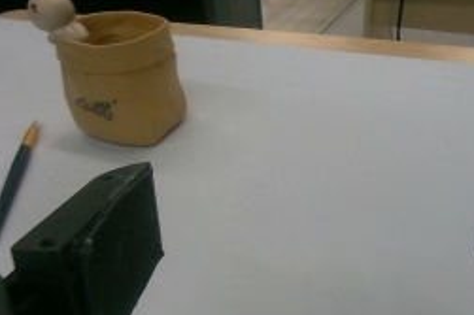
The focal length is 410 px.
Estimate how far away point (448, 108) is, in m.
0.329
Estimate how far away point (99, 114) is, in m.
0.286
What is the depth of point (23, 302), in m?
0.066
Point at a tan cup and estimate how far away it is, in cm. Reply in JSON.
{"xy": [123, 93], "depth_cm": 27.4}
